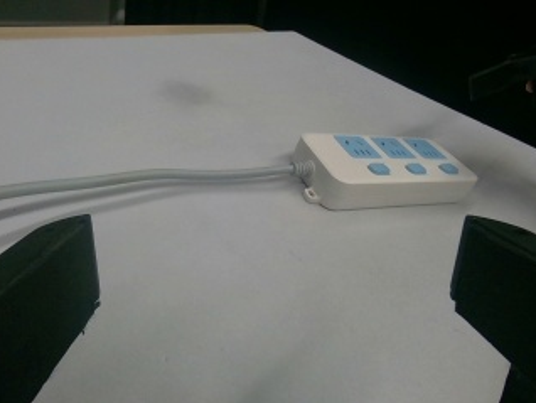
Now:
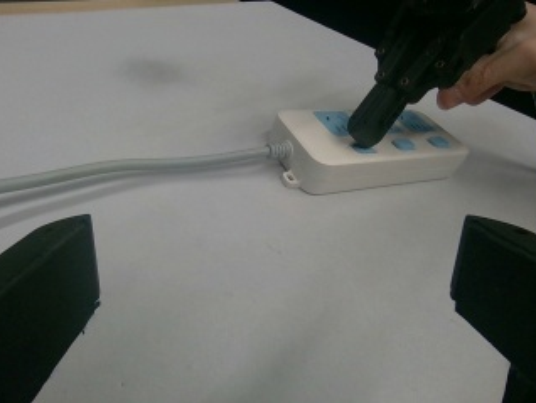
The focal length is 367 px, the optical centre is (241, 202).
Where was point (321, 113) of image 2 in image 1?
[340, 137]
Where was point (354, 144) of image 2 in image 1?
[371, 166]
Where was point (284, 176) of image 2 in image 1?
[305, 192]
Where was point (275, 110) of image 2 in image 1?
[298, 132]
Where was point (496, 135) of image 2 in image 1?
[506, 166]
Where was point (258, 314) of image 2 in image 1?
[281, 310]
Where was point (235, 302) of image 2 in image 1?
[260, 298]
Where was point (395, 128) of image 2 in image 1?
[408, 154]
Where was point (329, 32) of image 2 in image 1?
[349, 63]
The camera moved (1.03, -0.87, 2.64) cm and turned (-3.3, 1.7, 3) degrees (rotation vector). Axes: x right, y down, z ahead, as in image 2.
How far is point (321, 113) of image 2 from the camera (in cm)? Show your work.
In image 1: (340, 137)
Lens distortion: small
With the camera's turn undone = (340, 137) rotated by (3.3, -1.7, -3) degrees = (325, 111)
Disparity in x = 325 - 321 = 4 px, too small to triangulate
Estimated depth: about 29.8 cm
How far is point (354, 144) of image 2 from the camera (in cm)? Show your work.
In image 1: (371, 166)
Lens distortion: small
With the camera's turn undone = (371, 166) rotated by (3.3, -1.7, -3) degrees = (357, 139)
Disparity in y = 139 - 144 = -5 px, too small to triangulate
Estimated depth: about 27.4 cm
